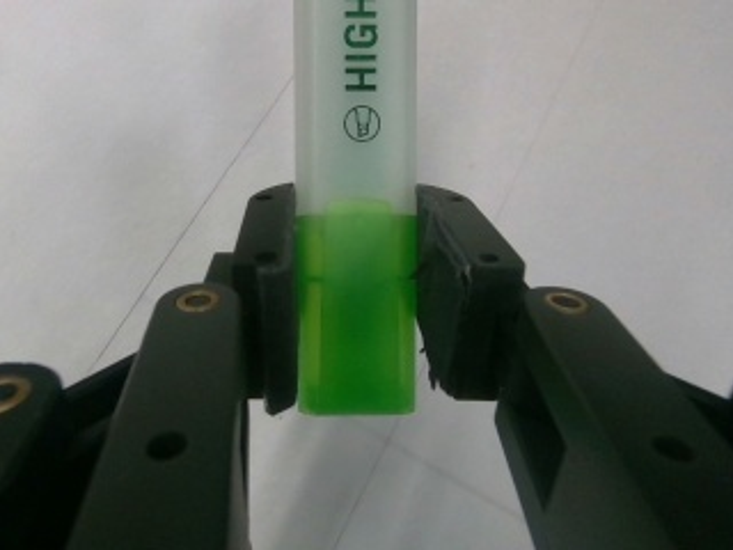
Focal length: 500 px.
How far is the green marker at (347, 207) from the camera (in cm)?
9.1
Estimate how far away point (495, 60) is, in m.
0.193
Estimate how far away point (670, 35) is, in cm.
19.7
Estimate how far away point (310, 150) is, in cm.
9.1
